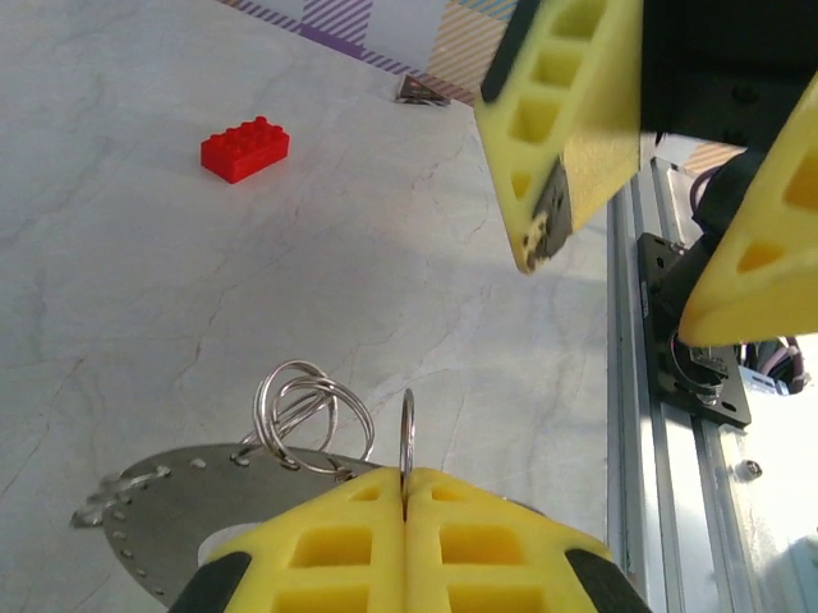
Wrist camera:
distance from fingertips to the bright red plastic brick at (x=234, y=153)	12.8 inches
